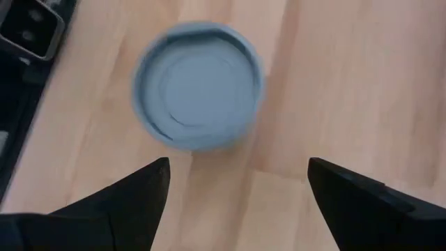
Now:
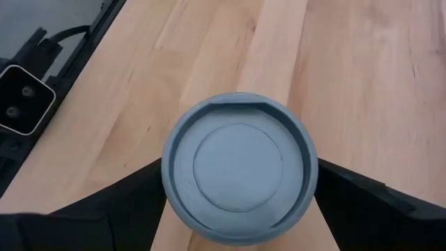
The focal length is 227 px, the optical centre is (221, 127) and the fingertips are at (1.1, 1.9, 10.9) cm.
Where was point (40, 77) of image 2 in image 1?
[44, 1]
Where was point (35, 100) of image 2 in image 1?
[43, 25]
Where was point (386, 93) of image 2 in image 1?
out of view
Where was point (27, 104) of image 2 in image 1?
[37, 28]
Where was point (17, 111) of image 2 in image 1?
[31, 35]
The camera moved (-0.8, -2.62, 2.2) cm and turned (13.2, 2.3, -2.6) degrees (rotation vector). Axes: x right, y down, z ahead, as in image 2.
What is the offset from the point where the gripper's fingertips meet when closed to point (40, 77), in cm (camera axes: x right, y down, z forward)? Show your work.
In image 1: (44, 1)
Lens distortion: small
Without the rotation = (44, 1) rotated by (-13.2, -2.3, 2.6) degrees = (52, 53)
Parallax in y = 53 - 77 = -24 px
Pixels from centre = 53 - 127 = -74 px
Depth = (focal length × move down - pixels from centre × move ahead) / parallax = (227 × (-2.62) - (-74) × 2.2) / (-24) = (-594.74 - (-162.8)) / (-24) = -431.94 / (-24) = 18.0 cm
Right of the camera ≈ -14.5 cm
Down from the camera ≈ -4.0 cm
Offset = (right, down, depth) - fingertips = (-14.5, -4.0, 18.0) - (1.1, 1.9, 10.9) = (-15.6, -5.9, 7.1) cm
Would closing now pinch that exact spot? no
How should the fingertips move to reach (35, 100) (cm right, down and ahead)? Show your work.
In image 1: (43, 25)
Lens distortion: small
Without the rotation = (43, 25) rotated by (-13.2, -2.3, 2.6) degrees = (46, 73)
Parallax in y = 73 - 100 = -27 px
Pixels from centre = 73 - 127 = -54 px
Depth = (focal length × move down - pixels from centre × move ahead) / parallax = (227 × (-2.62) - (-54) × 2.2) / (-27) = (-594.74 - (-118.8)) / (-27) = -475.94 / (-27) = 17.6 cm
Right of the camera ≈ -14.6 cm
Down from the camera ≈ -2.1 cm
Offset = (right, down, depth) - fingertips = (-14.6, -2.1, 17.6) - (1.1, 1.9, 10.9) = (-15.7, -4.0, 6.7) cm
Would closing now pinch that exact spot? no
